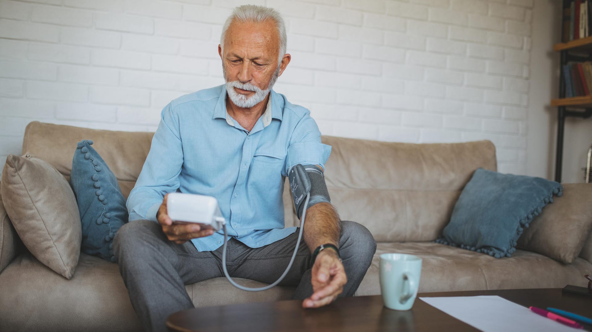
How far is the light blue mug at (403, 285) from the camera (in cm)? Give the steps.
Edge pixels: (400, 253), (400, 310)
Real span parallel to the image plane ≈ 11.4 cm
Apparent span = 310 - 253 = 57 px
Focal length ≈ 450 px
Depth = focal length × real span / apparent span = 450 × 11.4 / 57 = 90.0 cm
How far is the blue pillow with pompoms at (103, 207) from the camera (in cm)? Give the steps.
Edge pixels: (89, 140), (109, 260)
Real span parallel to the image plane ≈ 39.0 cm
Apparent span = √((109 - 89)² + (260 - 140)²) = 122 px
Depth = focal length × real span / apparent span = 450 × 39.0 / 122 = 143.9 cm
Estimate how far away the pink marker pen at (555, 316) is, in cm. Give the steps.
Edge pixels: (529, 307), (582, 328)
Real span parallel to the image plane ≈ 11.3 cm
Apparent span = √((582 - 529)² + (328 - 307)²) = 57 px
Depth = focal length × real span / apparent span = 450 × 11.3 / 57 = 89.2 cm
